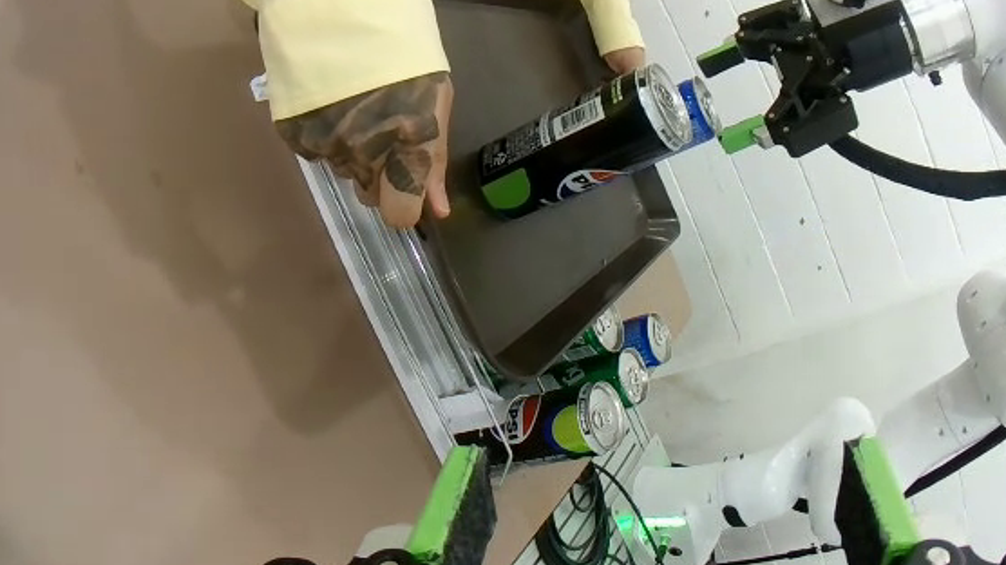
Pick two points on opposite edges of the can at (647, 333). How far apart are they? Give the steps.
Real span ≈ 4.7 cm
Edge pixels: (647, 314), (647, 364)
Apparent span = 364 − 314 = 50 px
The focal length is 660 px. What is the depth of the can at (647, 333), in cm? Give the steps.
Depth = focal length × real span / apparent span = 660 × 4.7 / 50 = 62.0 cm
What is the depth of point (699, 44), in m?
1.88
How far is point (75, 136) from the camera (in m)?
0.33
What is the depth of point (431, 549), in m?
0.11
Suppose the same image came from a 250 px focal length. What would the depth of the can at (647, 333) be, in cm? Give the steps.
Depth = focal length × real span / apparent span = 250 × 4.7 / 50 = 23.5 cm
